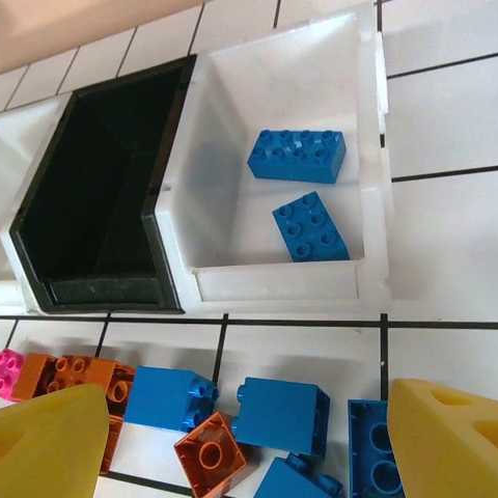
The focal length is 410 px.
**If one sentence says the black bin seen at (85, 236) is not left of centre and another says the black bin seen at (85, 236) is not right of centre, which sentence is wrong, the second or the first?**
the first

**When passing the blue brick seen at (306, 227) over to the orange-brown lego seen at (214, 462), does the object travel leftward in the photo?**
yes

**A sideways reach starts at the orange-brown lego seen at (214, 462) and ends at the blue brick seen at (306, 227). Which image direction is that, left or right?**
right

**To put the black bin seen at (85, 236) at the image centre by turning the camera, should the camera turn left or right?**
left

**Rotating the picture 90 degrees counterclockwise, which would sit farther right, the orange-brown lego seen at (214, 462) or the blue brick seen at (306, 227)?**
the orange-brown lego

